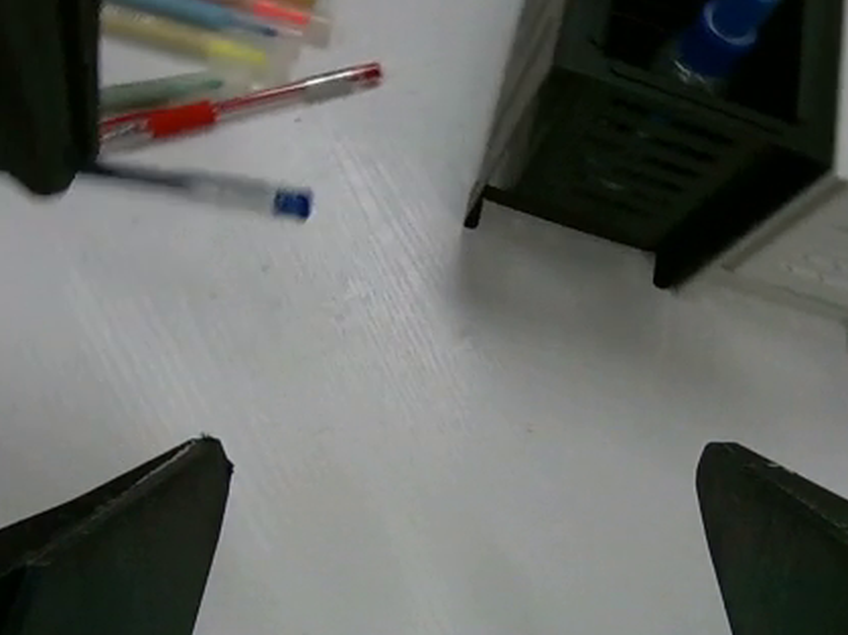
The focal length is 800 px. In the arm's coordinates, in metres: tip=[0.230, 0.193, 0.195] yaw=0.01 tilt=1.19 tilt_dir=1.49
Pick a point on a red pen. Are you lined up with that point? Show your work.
Red pen: at (151, 124)
Going straight down, the gripper lands at: (361, 545)
Offset right in the image: about -0.101 m
Offset up in the image: about 0.180 m
Image right, in the arm's axes = (cos(yaw), sin(yaw)) = (cos(0.01), sin(0.01)) = (1.000, 0.010)
Image up, in the arm's axes = (-sin(yaw), cos(yaw)) = (-0.010, 1.000)
Move = offset right * image right + offset up * image up = -0.101 * (1.000, 0.010) + 0.180 * (-0.010, 1.000) = (-0.103, 0.179) m
New position = tip + move = (0.230, 0.193) + (-0.103, 0.179) = (0.127, 0.372) m
Length of the move = sqrt((-0.103)^2 + 0.179^2) = 0.207 m
Lined up (within 0.02 m)? 0.207 >= 0.02, so no
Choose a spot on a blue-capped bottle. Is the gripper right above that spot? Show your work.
Blue-capped bottle: at (704, 53)
Going straight down, the gripper lands at: (361, 545)
Offset right in the image: about 0.109 m
Offset up in the image: about 0.168 m
Image right, in the arm's axes = (cos(yaw), sin(yaw)) = (cos(0.01), sin(0.01)) = (1.000, 0.010)
Image up, in the arm's axes = (-sin(yaw), cos(yaw)) = (-0.010, 1.000)
Move = offset right * image right + offset up * image up = 0.109 * (1.000, 0.010) + 0.168 * (-0.010, 1.000) = (0.107, 0.169) m
New position = tip + move = (0.230, 0.193) + (0.107, 0.169) = (0.337, 0.362) m
Length of the move = sqrt(0.107^2 + 0.169^2) = 0.200 m
Lined up (within 0.02 m)? 0.200 >= 0.02, so no
